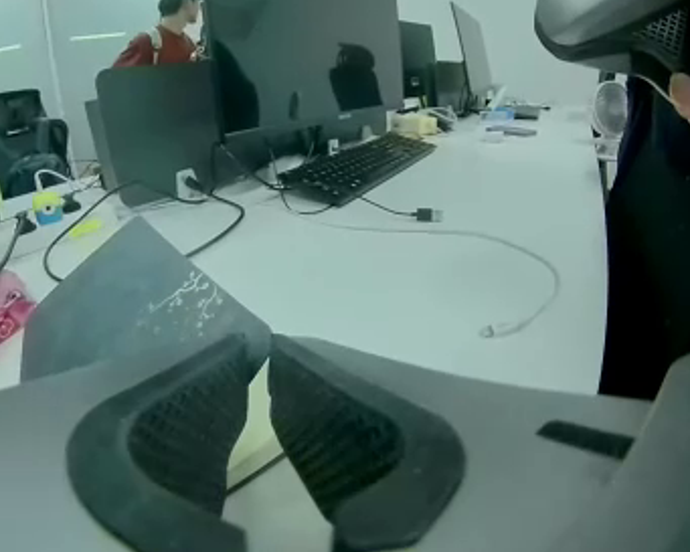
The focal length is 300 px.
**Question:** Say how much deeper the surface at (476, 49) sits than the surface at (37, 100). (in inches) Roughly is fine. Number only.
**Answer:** 18

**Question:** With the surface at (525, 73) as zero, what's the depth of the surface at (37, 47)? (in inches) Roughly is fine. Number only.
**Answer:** -43

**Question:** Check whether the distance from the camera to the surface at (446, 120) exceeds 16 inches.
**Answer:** yes

